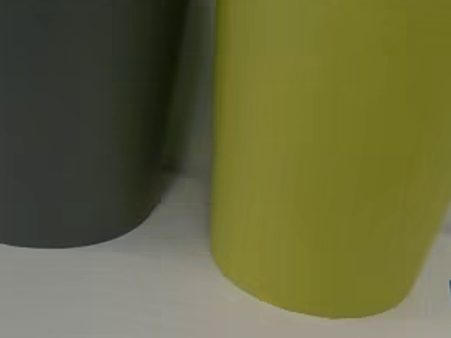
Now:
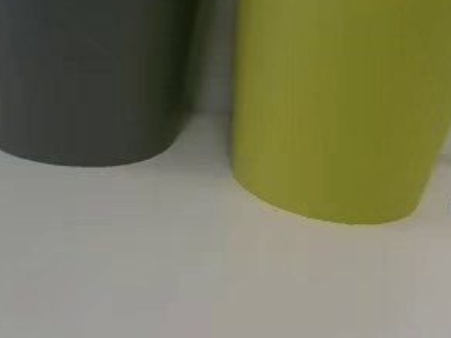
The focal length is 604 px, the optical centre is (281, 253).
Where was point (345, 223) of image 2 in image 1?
[331, 316]
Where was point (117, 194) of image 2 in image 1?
[84, 284]
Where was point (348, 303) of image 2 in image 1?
out of view
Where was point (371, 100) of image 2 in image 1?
[357, 192]
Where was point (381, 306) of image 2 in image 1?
out of view
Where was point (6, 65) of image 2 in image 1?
out of view
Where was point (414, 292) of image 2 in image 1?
out of view
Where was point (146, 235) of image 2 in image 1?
out of view
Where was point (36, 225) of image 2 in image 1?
out of view
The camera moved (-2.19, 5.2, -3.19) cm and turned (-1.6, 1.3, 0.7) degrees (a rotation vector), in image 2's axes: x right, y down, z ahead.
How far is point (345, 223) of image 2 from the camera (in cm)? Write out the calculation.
Same point in image 1: (331, 316)
Lens distortion: small
Corrected for the turn = (331, 316) rotated by (1.6, -1.3, -0.7) degrees = (318, 298)
Parallax in y = 298 − 223 = 75 px
Pixels from centre = 298 − 253 = 45 px
Depth = (focal length × move down − pixels from centre × move ahead) / parallax = (604 × 5.2 − 45 × (-3.19)) / 75 = (3140.8 − (-143.55)) / 75 = 3284.35 / 75 = 43.8 cm
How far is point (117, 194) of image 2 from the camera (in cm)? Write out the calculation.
Same point in image 1: (84, 284)
Lens distortion: small
Corrected for the turn = (84, 284) rotated by (1.6, -1.3, -0.7) degrees = (69, 270)
Parallax in y = 270 − 194 = 76 px
Pixels from centre = 270 − 253 = 17 px
Depth = (focal length × move down − pixels from centre × move ahead) / parallax = (604 × 5.2 − 17 × (-3.19)) / 76 = (3140.8 − (-54.23)) / 76 = 3195.03 / 76 = 42.0 cm
